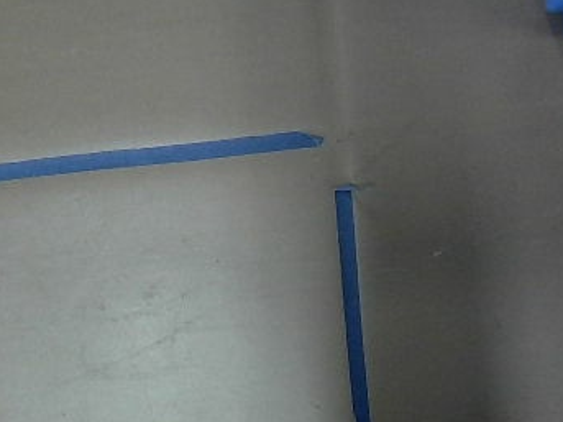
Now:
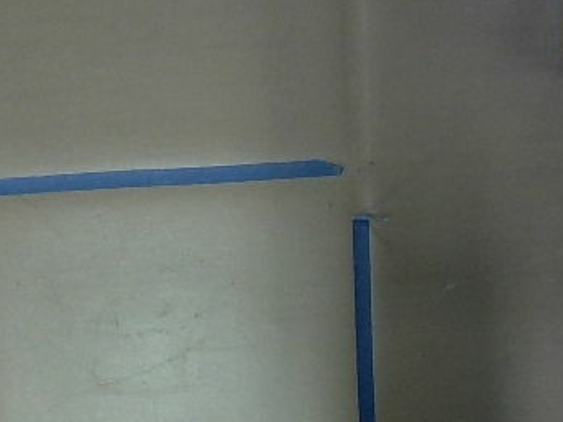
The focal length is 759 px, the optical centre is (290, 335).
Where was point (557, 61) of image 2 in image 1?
[534, 18]
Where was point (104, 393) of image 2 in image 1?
[94, 378]
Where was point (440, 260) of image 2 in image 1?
[425, 228]
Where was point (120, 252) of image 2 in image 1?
[102, 235]
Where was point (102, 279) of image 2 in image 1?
[86, 264]
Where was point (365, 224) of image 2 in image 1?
[348, 194]
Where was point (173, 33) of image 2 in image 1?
[143, 9]
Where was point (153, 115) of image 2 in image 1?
[128, 94]
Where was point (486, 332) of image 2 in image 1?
[475, 298]
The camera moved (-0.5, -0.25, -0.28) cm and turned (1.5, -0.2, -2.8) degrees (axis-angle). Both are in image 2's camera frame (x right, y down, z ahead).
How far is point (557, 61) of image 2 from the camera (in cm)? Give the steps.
Same point in image 1: (534, 18)
Lens distortion: small
With the camera's turn undone = (534, 18) rotated by (-1.5, 0.2, 2.8) degrees = (549, 53)
Parallax in x = 549 - 557 = -8 px, too small to triangulate
Estimated depth ≈ 43.5 cm
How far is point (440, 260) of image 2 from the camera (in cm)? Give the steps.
Same point in image 1: (425, 228)
Lens distortion: small
With the camera's turn undone = (425, 228) rotated by (-1.5, 0.2, 2.8) degrees = (432, 255)
Parallax in x = 432 - 440 = -8 px, too small to triangulate
Estimated depth ≈ 45.5 cm
